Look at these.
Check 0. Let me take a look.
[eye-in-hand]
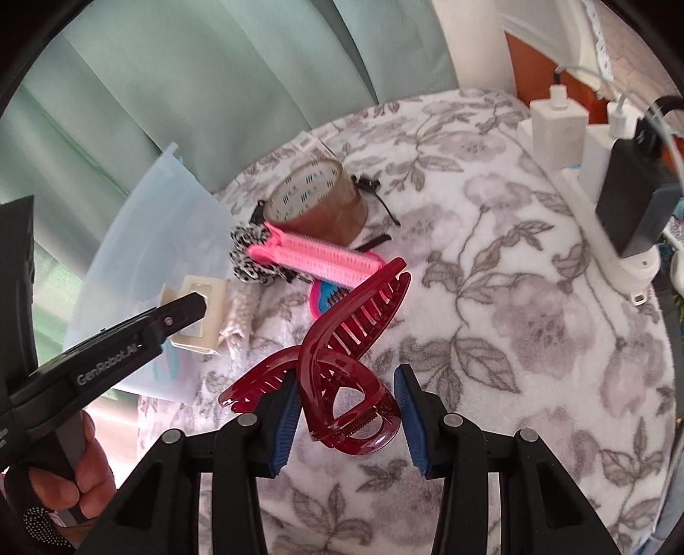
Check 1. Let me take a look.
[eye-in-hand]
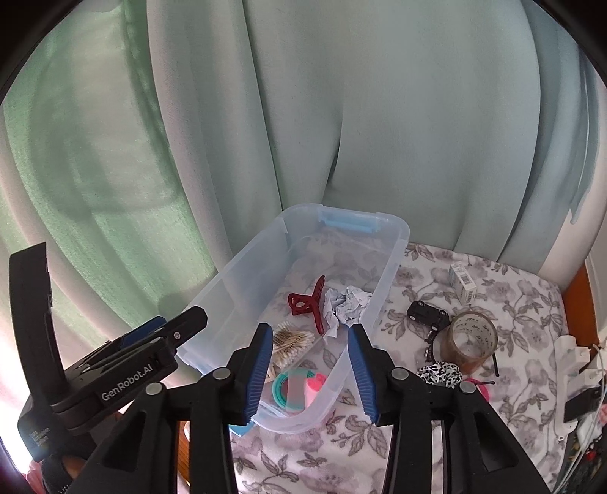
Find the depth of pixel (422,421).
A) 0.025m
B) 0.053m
B) 0.053m
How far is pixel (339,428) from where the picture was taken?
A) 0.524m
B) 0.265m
B) 0.265m
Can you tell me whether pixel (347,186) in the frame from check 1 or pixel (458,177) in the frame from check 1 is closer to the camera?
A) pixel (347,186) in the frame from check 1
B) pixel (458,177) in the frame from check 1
B) pixel (458,177) in the frame from check 1
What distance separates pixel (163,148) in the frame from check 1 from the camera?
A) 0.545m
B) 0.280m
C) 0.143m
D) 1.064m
B) 0.280m
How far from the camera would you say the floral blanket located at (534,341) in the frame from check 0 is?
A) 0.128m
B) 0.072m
A) 0.128m
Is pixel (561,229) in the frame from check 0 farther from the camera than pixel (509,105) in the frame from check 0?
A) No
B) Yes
A) No
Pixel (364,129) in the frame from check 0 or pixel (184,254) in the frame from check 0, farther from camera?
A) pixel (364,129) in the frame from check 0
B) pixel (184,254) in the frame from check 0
A) pixel (364,129) in the frame from check 0
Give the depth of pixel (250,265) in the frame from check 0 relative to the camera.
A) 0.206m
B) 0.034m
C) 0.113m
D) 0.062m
A) 0.206m
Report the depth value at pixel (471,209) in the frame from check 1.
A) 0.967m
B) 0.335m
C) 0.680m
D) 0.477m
B) 0.335m
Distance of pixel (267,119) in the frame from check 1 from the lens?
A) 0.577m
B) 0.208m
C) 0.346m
C) 0.346m
